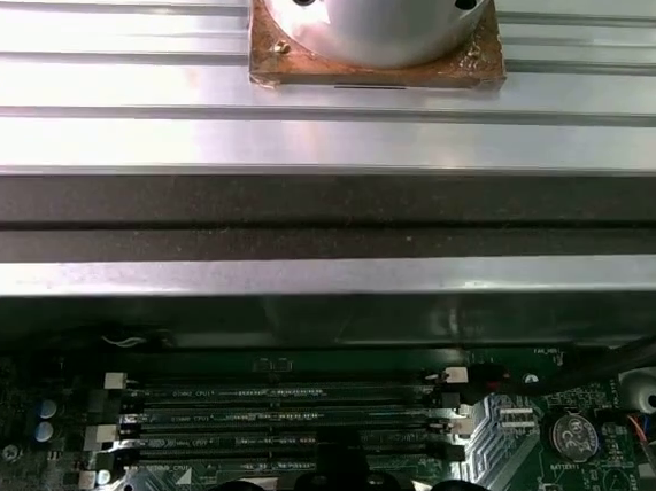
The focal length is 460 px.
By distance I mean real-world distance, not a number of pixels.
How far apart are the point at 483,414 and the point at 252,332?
111mm

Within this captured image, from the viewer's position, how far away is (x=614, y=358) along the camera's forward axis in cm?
13.7

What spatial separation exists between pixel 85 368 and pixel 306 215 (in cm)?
17.8

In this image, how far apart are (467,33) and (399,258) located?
26.0 centimetres

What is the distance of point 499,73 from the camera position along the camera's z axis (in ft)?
0.917

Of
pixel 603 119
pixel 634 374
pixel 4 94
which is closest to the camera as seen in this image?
pixel 634 374

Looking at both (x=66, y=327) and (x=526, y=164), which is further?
(x=526, y=164)

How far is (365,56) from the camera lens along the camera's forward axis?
0.269 metres

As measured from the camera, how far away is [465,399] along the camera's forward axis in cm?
18.7

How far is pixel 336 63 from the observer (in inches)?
10.89

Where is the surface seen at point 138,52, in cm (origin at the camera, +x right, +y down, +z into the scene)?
(-11.6, -11.9, 27.7)

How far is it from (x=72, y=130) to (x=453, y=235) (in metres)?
0.260

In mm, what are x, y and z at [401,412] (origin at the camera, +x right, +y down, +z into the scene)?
(32, 74, 199)

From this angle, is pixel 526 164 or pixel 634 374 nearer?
pixel 634 374

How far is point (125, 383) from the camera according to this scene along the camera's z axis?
0.183m

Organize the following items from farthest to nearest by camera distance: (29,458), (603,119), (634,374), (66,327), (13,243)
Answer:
(603,119) > (634,374) > (29,458) > (66,327) > (13,243)

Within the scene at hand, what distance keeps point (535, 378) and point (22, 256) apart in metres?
0.209

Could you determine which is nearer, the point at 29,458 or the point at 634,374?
the point at 29,458

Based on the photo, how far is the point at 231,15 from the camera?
289mm

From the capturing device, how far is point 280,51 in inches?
10.87

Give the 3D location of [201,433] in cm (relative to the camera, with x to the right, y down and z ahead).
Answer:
(-5.4, 8.1, 19.1)

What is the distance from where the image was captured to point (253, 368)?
203 millimetres

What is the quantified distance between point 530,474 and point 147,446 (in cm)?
16.6
